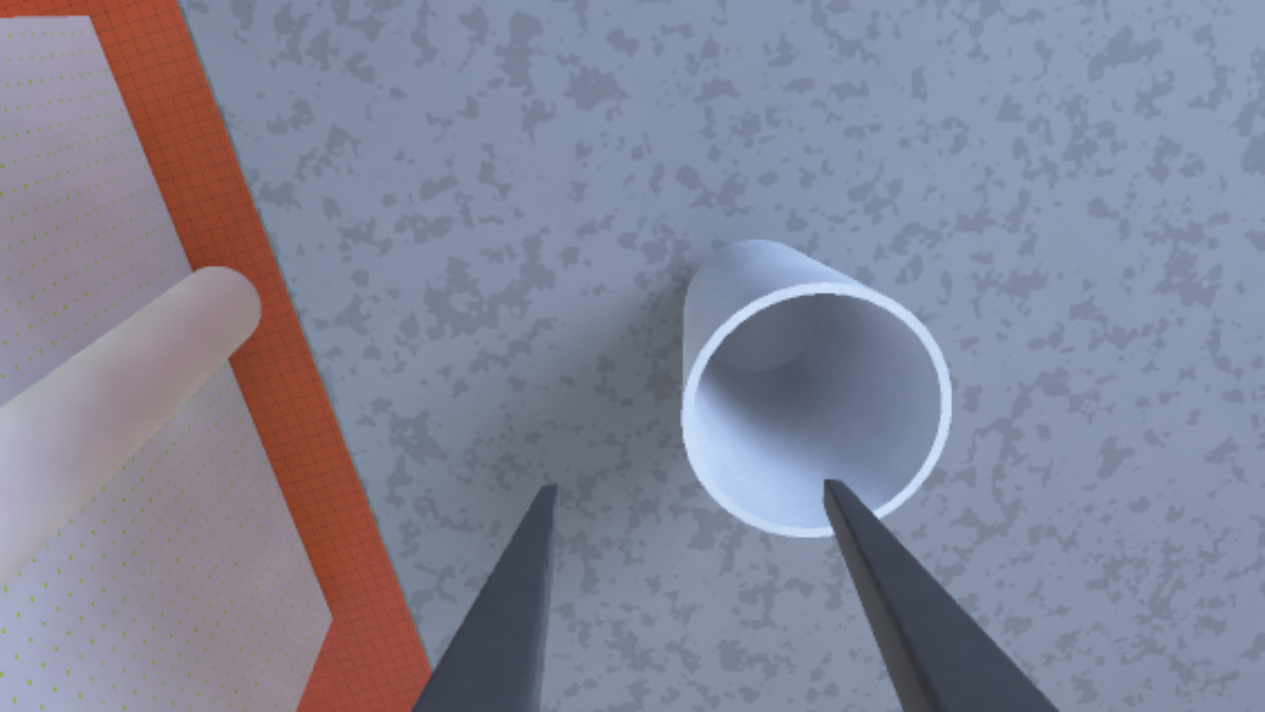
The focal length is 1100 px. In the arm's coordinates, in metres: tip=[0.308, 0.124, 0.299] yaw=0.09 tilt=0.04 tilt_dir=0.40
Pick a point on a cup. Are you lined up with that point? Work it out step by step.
Cup: pixel (804, 388)
Going straight down, the gripper lands at: (620, 197)
Gap right in the picture ≈ 0.065 m
Gap up in the picture ≈ -0.066 m
Picture right, in the arm's axes = (cos(yaw), sin(yaw)) = (cos(0.09), sin(0.09)) = (0.996, 0.090)
Picture up, in the arm's axes = (-sin(yaw), cos(yaw)) = (-0.090, 0.996)
Move = gap right * picture right + gap up * picture up = 0.065 * (0.996, 0.090) + (-0.066) * (-0.090, 0.996) = (0.071, -0.060) m
New position = tip + move = (0.308, 0.124) + (0.071, -0.060) = (0.379, 0.064) m
Length of the move = sqrt(0.071^2 + (-0.060)^2) = 0.093 m
Lined up (within 0.02 m)? 0.093 >= 0.02, so no
